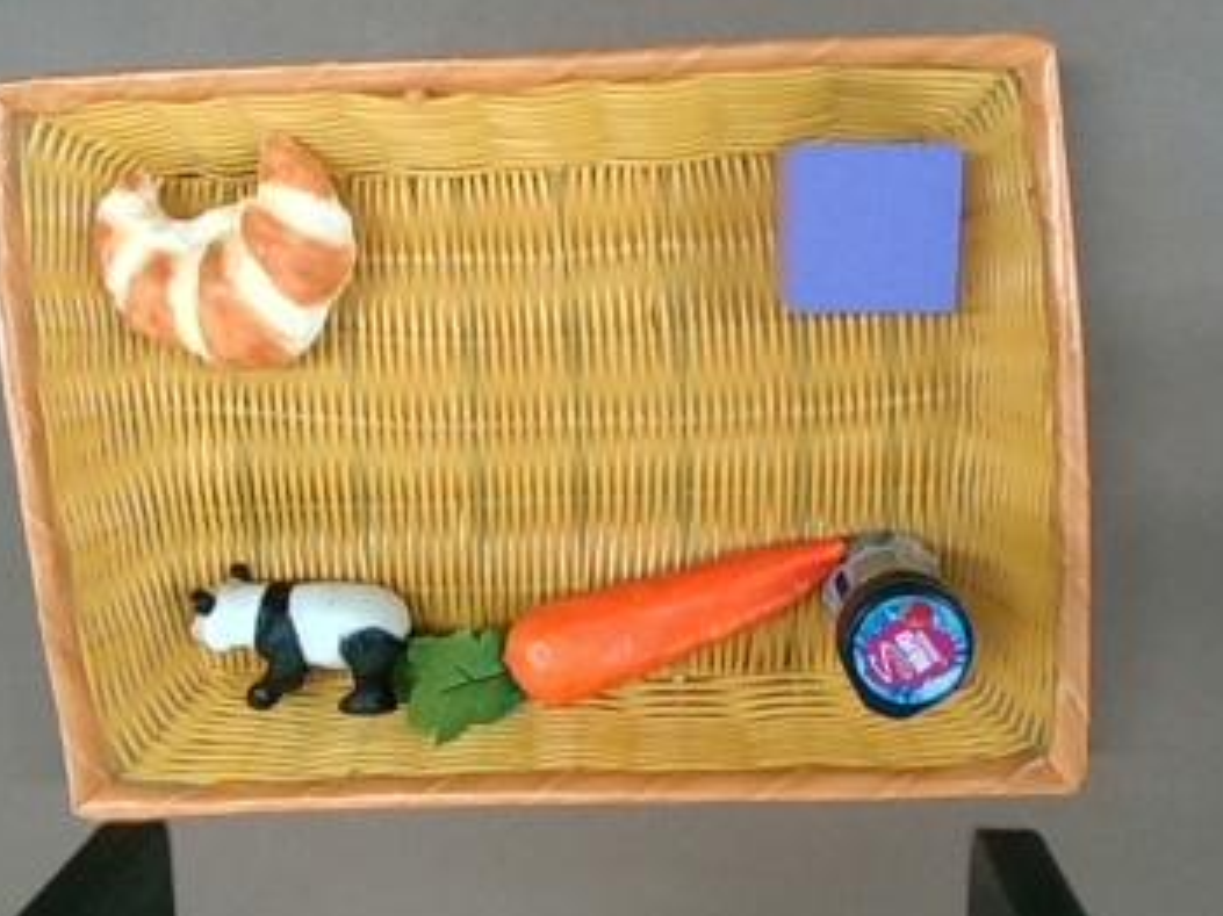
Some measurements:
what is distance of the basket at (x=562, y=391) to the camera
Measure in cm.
56.0 centimetres

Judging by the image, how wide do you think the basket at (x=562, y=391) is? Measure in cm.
27.9 centimetres

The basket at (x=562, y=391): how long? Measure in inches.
15.7 inches

